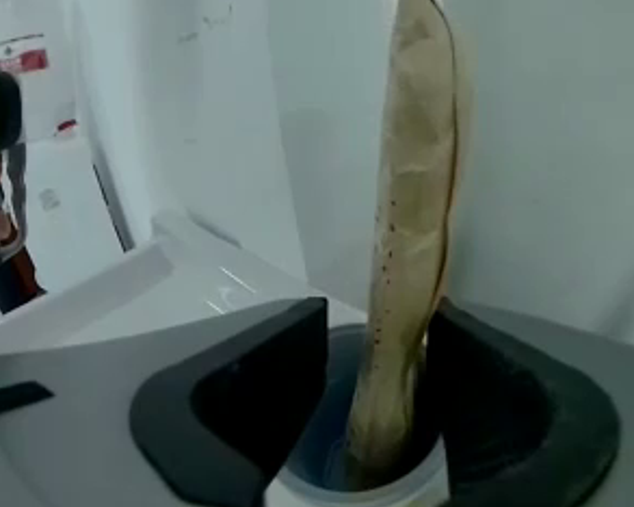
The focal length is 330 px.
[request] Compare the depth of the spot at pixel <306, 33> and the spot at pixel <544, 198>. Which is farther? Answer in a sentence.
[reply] It's the spot at pixel <544, 198>.
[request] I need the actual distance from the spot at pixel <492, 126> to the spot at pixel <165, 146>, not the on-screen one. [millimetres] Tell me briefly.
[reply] 368mm
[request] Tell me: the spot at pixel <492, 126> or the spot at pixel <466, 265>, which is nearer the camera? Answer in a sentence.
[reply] I'd say the spot at pixel <492, 126>.
